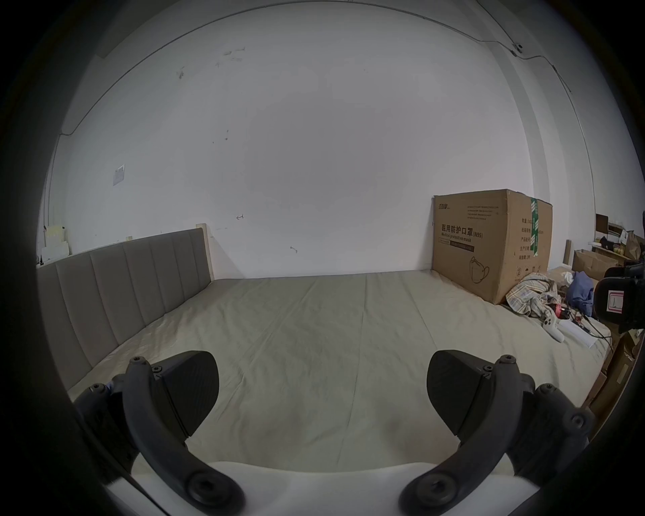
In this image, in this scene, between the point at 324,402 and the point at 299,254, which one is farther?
the point at 299,254

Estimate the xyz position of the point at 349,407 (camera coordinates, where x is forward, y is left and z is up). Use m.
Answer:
(0.298, -0.051, -0.292)

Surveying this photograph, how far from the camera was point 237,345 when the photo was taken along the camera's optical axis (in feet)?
1.627

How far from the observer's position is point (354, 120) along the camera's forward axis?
96.7 centimetres

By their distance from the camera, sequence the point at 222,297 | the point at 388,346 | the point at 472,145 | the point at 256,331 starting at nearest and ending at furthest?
the point at 388,346 < the point at 256,331 < the point at 222,297 < the point at 472,145

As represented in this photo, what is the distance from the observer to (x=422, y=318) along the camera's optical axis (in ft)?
1.953

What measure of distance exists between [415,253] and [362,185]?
1.818 feet

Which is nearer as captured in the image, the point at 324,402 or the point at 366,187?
the point at 324,402

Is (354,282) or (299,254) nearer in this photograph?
(354,282)

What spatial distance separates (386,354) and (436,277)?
751 mm

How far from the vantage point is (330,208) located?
1.100 m

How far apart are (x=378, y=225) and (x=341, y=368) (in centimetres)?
90.3

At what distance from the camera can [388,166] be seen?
1040 mm

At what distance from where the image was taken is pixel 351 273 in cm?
118.8

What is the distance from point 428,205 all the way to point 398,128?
53.7 cm

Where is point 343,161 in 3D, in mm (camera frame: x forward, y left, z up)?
(1035, -122, 581)

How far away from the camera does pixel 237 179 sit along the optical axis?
1.050 meters

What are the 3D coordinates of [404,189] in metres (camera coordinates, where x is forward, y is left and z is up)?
(1.074, -0.509, 0.430)

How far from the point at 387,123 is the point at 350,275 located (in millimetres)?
999

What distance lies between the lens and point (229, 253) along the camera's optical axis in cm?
114.9

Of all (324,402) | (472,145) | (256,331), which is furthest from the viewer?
(472,145)

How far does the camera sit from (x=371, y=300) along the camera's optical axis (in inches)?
30.52

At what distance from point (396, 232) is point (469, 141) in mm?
971
